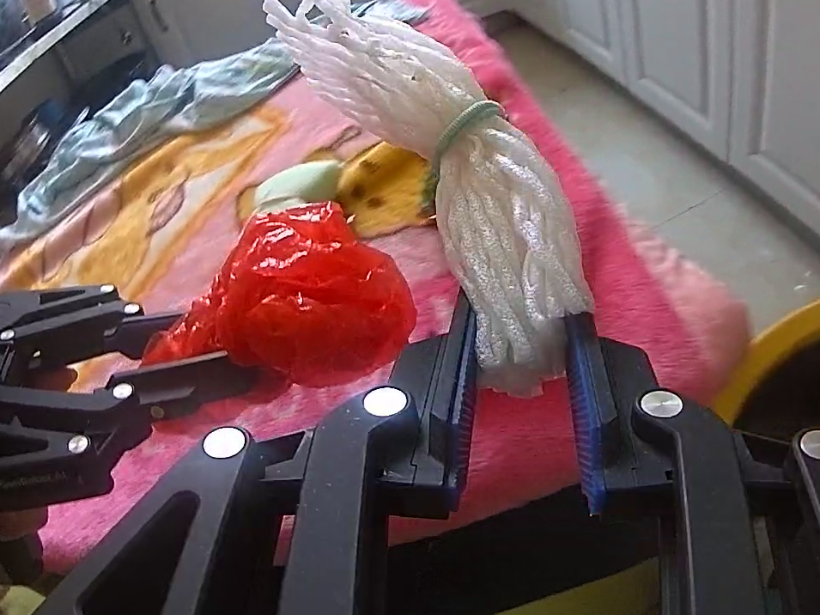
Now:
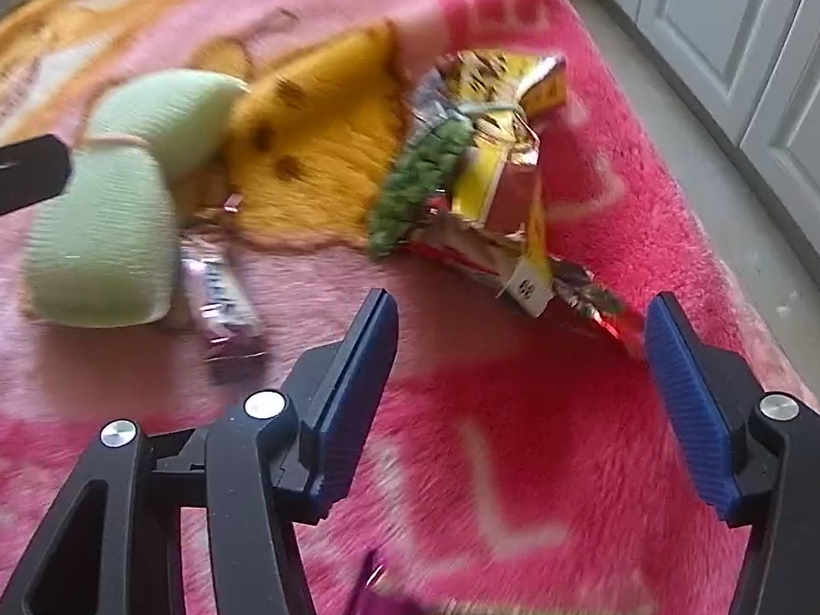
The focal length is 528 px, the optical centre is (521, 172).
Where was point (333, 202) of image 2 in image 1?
[406, 210]
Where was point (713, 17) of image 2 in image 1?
[680, 64]
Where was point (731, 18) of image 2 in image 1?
[693, 60]
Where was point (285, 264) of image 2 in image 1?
[383, 241]
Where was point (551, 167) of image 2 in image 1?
hidden
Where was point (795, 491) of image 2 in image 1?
on the gripper
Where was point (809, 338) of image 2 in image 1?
out of view
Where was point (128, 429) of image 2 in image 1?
on the gripper
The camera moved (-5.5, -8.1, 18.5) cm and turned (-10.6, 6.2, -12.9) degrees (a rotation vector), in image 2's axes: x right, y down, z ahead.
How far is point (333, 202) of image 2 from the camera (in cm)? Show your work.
Match in image 1: (406, 210)
Lens distortion: too large to triangulate
Estimated depth: about 20.6 cm
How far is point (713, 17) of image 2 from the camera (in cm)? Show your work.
Match in image 1: (680, 64)
Lens distortion: too large to triangulate
Estimated depth: about 87.9 cm
